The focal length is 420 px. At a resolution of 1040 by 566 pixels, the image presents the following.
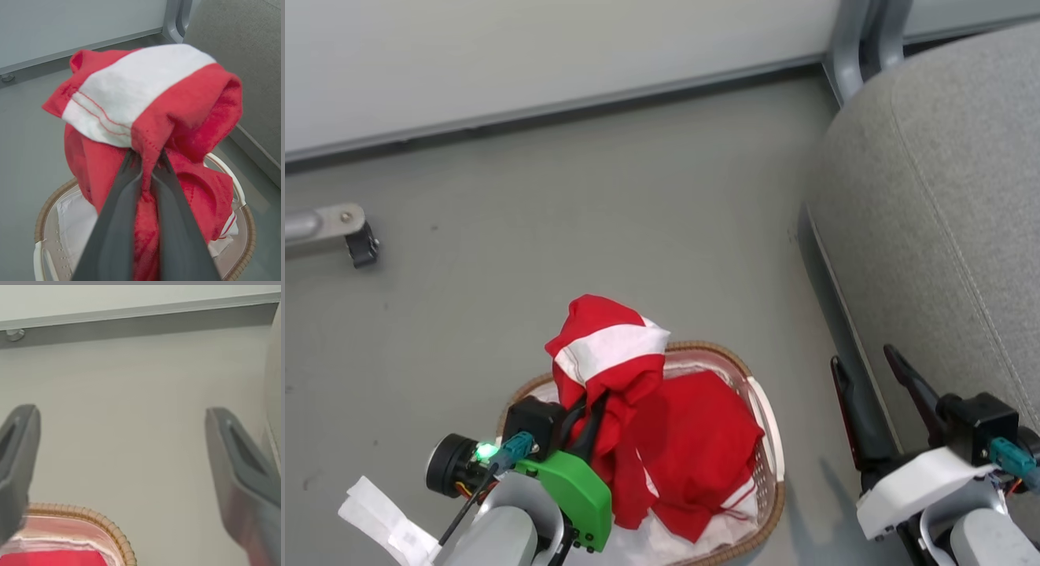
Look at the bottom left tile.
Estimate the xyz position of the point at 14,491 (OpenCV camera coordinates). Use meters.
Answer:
(-0.026, 0.014, 0.085)

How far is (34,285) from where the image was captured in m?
0.711

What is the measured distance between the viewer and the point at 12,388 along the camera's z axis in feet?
2.543

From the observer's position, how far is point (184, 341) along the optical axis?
0.798 meters

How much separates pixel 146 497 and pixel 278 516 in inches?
20.39

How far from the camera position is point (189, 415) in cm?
67.5

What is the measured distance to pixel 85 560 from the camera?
0.385 m

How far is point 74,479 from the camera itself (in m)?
0.621

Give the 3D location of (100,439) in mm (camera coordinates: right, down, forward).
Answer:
(-63, 21, 666)

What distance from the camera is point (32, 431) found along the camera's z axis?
10.0cm

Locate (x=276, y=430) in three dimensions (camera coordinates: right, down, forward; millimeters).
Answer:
(137, 4, 431)

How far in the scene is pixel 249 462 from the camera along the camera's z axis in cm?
9.1

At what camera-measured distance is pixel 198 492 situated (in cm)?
58.3

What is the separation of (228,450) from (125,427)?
58.6cm
